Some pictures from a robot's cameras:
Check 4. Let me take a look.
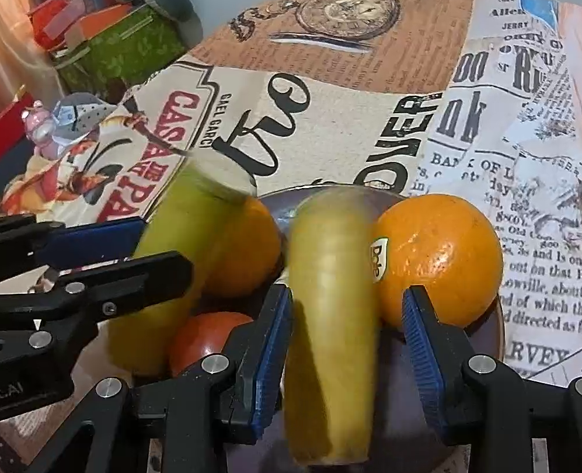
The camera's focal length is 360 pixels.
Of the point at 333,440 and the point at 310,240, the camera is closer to the point at 333,440.
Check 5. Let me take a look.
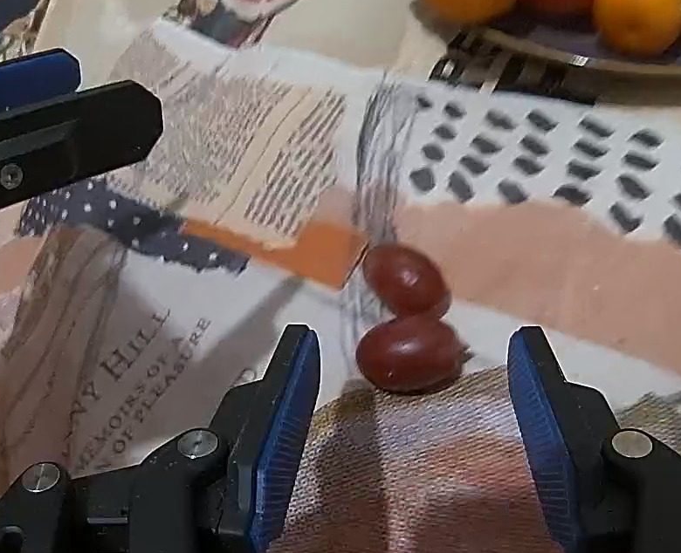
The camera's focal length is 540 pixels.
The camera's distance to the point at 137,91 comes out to 0.108 meters.
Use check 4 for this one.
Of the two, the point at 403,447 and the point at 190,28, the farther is the point at 190,28.
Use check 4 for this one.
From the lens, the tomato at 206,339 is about 0.148 meters away.
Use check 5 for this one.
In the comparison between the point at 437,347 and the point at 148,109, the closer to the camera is the point at 148,109.
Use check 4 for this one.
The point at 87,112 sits 0.601 meters from the camera.
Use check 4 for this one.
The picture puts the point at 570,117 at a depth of 0.207 meters.
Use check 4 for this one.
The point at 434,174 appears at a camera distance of 0.235 meters.
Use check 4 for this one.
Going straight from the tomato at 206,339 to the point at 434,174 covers 0.184 meters.
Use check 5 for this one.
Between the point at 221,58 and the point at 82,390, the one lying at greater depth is the point at 221,58.
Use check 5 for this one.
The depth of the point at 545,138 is 0.175 meters.
